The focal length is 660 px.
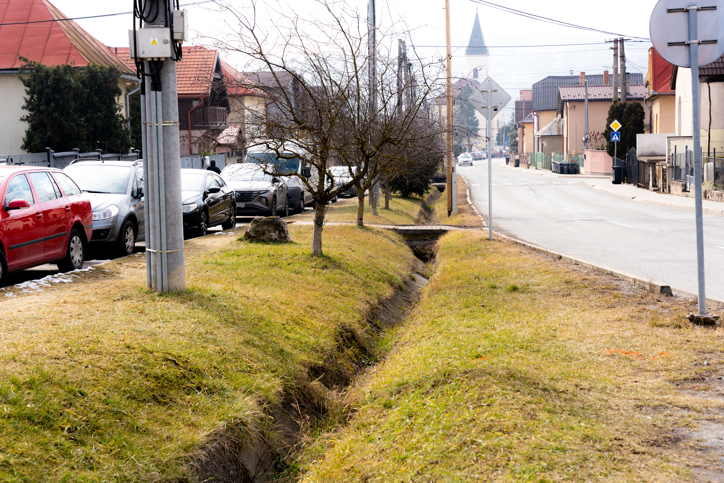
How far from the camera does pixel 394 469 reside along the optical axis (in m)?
4.01

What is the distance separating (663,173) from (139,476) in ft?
109

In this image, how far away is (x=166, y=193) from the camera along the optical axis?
7195 millimetres

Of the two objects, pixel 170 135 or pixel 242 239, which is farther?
pixel 242 239

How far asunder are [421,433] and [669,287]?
5220mm

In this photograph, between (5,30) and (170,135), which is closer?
(170,135)

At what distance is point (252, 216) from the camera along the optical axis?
66.5 feet

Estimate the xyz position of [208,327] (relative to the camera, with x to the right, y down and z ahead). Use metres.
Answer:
(-1.43, 0.81, 6.20)

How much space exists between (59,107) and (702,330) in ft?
91.6

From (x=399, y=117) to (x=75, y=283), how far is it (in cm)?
668

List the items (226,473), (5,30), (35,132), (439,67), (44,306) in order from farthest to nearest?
1. (5,30)
2. (35,132)
3. (439,67)
4. (44,306)
5. (226,473)

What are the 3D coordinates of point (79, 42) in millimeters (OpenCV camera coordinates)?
(-14364, -10093, 33750)

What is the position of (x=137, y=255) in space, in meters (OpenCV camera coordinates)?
(-3.77, 0.24, 11.17)

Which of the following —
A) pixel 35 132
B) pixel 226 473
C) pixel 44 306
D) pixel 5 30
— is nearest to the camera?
pixel 226 473

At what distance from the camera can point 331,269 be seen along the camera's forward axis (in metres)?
10.7

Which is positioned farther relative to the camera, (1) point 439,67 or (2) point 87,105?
(2) point 87,105

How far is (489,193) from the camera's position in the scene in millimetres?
18625

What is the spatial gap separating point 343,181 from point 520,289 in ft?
73.0

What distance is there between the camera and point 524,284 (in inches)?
371

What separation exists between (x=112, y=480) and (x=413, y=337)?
14.5 ft

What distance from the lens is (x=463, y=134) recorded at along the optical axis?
52.2ft

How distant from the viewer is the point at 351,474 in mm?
4301

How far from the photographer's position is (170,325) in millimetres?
5996
